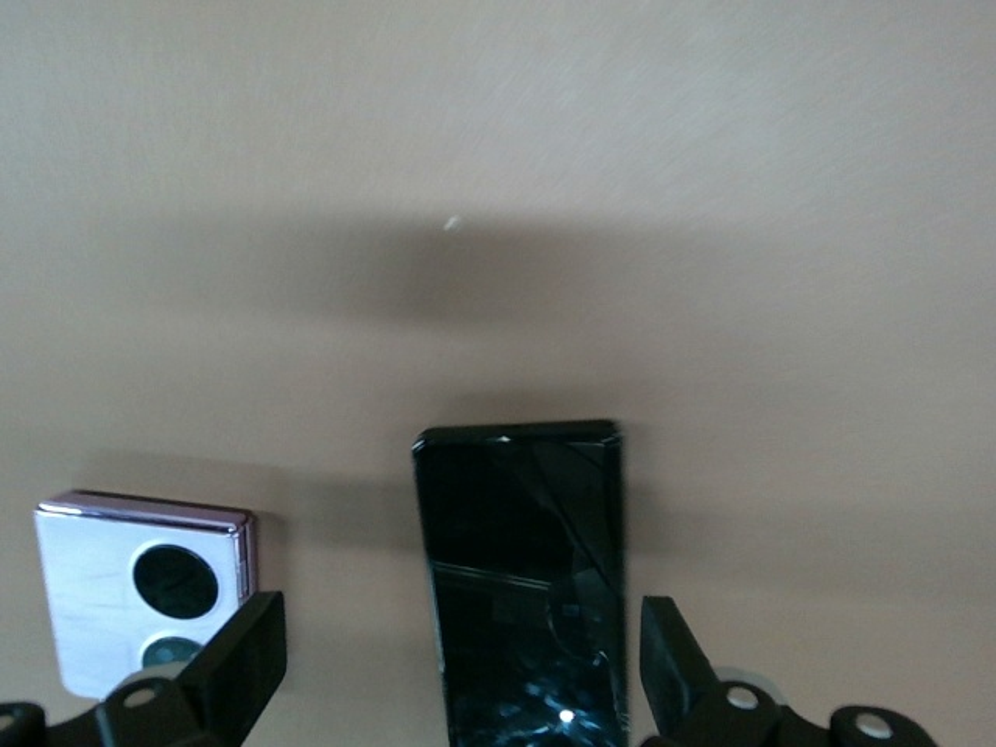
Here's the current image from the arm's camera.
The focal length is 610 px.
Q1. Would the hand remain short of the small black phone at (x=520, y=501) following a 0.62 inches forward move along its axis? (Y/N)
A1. Y

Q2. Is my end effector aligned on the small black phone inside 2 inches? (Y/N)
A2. Y

